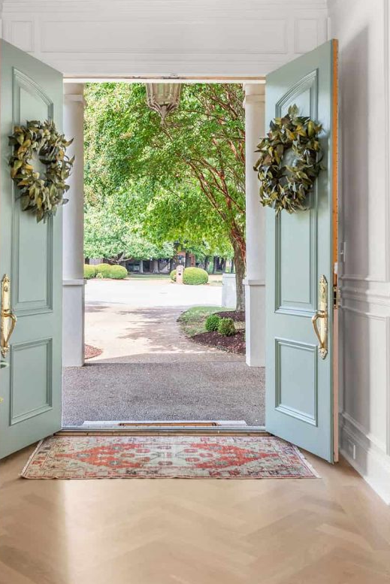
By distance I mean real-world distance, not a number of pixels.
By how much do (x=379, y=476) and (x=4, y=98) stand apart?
9.68 feet

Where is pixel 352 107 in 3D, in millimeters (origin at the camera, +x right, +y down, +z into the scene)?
(979, -1150, 3711)

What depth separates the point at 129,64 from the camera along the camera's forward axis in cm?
416

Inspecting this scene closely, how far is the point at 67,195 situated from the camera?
7.00 metres

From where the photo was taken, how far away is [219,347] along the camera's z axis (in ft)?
28.3

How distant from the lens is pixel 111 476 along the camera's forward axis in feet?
11.4

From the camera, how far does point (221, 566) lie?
2.48m

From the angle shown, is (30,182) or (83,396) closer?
(30,182)

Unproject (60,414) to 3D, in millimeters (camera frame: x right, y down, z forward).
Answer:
(-941, 850, 4234)

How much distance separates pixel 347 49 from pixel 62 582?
11.0 ft

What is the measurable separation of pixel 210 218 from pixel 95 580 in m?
7.40

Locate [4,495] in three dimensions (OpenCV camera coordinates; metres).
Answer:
(-0.98, 1.04, 3.13)

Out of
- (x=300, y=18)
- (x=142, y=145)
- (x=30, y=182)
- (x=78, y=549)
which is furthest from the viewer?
(x=142, y=145)

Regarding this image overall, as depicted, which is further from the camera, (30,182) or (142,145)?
(142,145)

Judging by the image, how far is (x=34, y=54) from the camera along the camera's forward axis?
4.11 m

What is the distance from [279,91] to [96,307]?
9.69 m

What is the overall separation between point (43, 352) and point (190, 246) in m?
10.5

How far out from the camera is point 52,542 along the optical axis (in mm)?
2656

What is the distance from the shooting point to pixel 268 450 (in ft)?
13.0

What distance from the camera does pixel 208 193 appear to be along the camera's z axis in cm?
900

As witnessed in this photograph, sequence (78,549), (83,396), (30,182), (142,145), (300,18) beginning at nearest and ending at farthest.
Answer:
1. (78,549)
2. (30,182)
3. (300,18)
4. (83,396)
5. (142,145)

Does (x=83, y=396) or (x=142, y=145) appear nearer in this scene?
(x=83, y=396)

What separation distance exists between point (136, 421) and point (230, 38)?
9.56 feet
